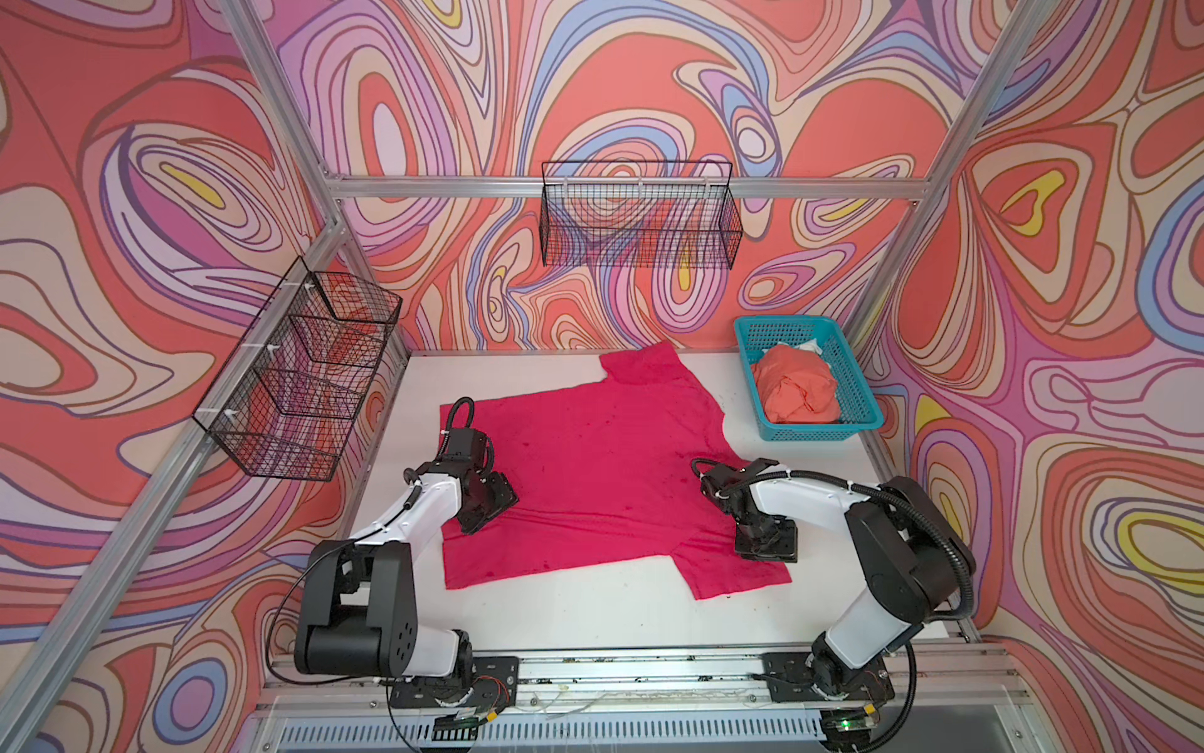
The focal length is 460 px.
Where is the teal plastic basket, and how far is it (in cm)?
(752, 337), 120.7 cm
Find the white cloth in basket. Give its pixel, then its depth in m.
(814, 349), 1.203 m
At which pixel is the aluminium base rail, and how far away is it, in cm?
(636, 702), 73.6 cm
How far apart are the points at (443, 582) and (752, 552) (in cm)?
56.2
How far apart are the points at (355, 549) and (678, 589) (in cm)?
57.1
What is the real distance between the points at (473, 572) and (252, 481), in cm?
39.6
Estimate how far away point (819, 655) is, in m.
0.67
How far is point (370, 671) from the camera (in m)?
0.42
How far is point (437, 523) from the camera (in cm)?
58.3
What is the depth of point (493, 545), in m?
0.89
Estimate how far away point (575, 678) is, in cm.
76.3
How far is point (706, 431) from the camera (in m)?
1.07
